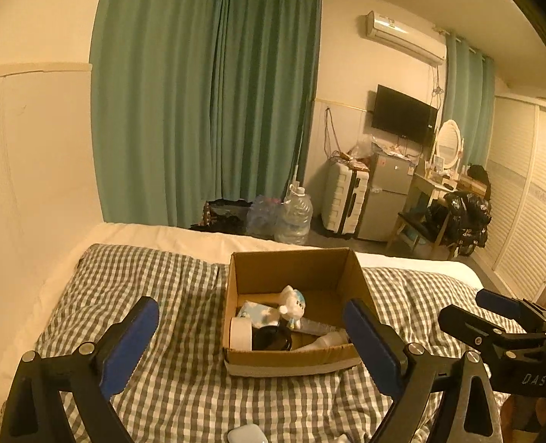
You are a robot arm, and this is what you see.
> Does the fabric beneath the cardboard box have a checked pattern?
Yes, the fabric beneath it has a checked pattern.
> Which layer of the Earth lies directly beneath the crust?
The mantle lies directly beneath the Earth's crust.
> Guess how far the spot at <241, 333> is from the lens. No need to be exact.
roughly 31cm
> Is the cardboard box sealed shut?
No, the cardboard box is open at the top.
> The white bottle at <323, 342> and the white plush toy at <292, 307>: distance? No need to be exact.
roughly 8cm
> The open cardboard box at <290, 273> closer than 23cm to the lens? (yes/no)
no
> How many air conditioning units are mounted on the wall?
One unit
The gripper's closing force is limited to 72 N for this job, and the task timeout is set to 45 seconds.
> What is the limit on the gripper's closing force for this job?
The gripper's closing force is limited to 72 N.
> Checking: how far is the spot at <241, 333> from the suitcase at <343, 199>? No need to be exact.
roughly 178cm
